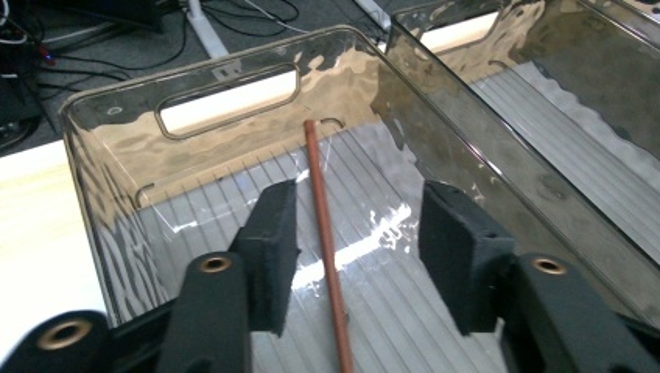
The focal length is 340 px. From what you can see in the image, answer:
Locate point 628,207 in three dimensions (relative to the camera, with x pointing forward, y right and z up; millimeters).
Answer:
(237, 211, -15)

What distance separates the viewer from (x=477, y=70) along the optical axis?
302 mm

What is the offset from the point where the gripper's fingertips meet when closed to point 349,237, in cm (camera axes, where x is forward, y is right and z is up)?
(9.1, 0.2, -2.3)

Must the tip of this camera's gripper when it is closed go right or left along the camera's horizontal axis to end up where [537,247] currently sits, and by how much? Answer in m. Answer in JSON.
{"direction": "right", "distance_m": 0.079}

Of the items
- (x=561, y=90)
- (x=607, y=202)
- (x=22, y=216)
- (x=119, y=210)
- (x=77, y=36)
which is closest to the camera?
(x=119, y=210)

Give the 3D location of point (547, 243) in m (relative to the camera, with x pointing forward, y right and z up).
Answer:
(0.138, 0.089, -0.023)

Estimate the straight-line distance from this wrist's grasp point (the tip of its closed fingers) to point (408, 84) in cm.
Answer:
9.1

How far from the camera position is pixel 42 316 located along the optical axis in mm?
169

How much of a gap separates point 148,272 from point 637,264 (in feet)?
0.701

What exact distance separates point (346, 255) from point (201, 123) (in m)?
0.114

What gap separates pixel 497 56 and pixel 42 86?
140.7 centimetres

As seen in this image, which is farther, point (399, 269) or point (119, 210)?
point (399, 269)

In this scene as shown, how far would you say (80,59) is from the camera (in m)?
1.210

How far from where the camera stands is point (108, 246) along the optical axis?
12.3 cm

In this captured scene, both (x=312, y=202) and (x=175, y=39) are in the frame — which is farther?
(x=175, y=39)

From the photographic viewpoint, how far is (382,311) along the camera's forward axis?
18.3 cm

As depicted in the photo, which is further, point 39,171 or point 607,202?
point 607,202

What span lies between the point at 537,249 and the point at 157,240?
19.4cm

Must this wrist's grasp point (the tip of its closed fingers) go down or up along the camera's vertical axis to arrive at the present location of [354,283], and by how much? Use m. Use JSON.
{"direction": "down", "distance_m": 0.047}

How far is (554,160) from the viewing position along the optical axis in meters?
0.254

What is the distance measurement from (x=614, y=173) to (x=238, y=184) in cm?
27.5

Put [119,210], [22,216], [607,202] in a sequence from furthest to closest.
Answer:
[607,202]
[22,216]
[119,210]

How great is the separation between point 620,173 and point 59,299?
37.4 centimetres

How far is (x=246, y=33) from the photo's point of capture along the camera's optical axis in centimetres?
137.2

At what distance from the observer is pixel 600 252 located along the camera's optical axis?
0.472ft

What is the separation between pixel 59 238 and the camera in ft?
0.621

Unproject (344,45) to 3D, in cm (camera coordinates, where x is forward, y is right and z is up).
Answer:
(20.2, 0.9, 8.5)
